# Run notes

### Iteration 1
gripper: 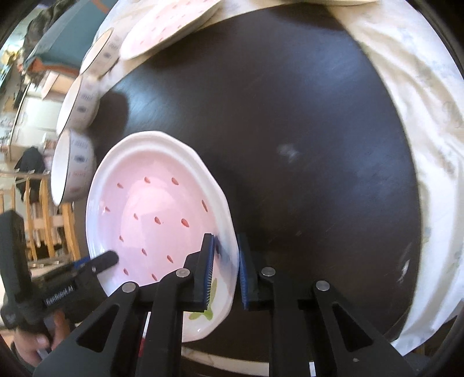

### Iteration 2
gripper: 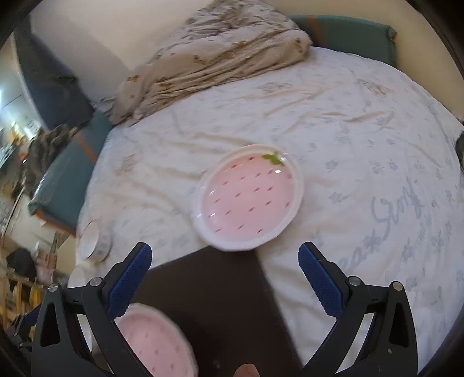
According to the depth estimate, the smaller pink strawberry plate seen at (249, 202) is 30 cm from the camera.
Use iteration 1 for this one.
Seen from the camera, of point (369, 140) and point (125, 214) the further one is point (125, 214).
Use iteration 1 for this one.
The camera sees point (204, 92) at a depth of 15 cm.
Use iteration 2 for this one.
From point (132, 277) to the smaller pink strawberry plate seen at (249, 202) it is 24 cm.
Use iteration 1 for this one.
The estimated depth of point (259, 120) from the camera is 13 cm.
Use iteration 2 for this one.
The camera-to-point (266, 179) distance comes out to 31 cm.
